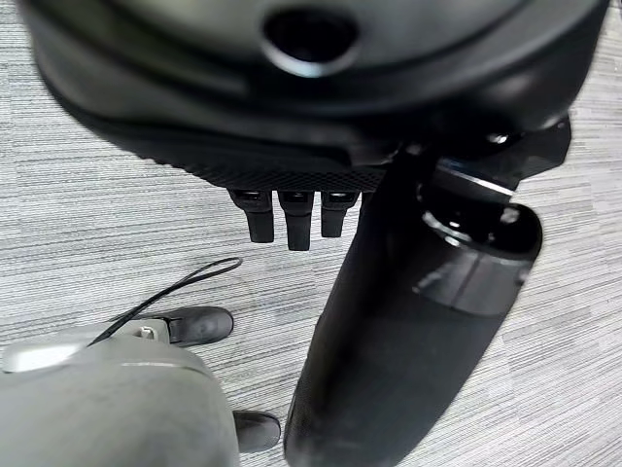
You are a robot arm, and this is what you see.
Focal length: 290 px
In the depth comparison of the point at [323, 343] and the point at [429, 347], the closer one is the point at [429, 347].
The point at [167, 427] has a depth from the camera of 17 centimetres.
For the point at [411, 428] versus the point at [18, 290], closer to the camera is the point at [411, 428].
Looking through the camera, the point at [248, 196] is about 12 centimetres away.
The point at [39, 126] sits 49 centimetres from the camera.
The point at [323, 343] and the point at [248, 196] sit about 7 centimetres from each other.
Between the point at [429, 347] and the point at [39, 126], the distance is 70 centimetres.
